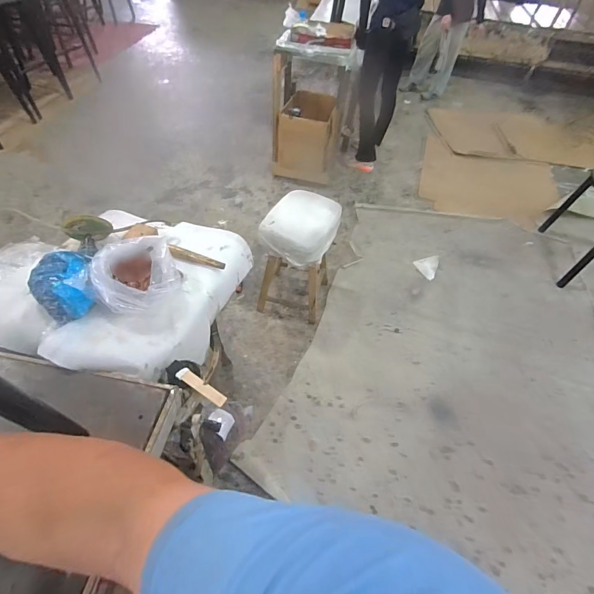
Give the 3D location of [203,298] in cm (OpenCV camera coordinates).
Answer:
(-24.4, -0.4, 94.5)

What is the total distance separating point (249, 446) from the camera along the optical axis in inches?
53.51

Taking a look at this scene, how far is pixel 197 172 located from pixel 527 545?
2630 mm

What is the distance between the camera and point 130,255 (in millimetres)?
874

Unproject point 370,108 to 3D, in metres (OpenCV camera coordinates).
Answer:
(0.522, -1.351, 2.420)

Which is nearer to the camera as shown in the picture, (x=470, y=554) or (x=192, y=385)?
(x=192, y=385)

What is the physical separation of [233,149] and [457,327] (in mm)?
1961

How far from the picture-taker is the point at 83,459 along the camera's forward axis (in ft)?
0.93

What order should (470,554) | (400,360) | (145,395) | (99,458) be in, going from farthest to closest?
(400,360) → (470,554) → (145,395) → (99,458)

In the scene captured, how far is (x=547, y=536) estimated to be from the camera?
4.209 ft

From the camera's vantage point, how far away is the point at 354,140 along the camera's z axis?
265.5 cm

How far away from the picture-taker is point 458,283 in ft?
6.50

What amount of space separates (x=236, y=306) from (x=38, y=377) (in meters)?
0.98

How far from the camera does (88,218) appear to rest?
959 millimetres

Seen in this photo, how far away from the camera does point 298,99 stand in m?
2.26

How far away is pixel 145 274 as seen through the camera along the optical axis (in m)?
0.91

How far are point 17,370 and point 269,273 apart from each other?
0.97m

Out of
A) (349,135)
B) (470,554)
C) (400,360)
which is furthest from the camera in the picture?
(349,135)

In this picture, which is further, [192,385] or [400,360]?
[400,360]

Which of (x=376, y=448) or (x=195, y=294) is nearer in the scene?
(x=195, y=294)

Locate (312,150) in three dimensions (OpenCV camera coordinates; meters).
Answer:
(0.097, -0.957, 2.231)

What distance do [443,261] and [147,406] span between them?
1.75 m

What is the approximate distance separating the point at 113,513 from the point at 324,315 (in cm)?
151.3
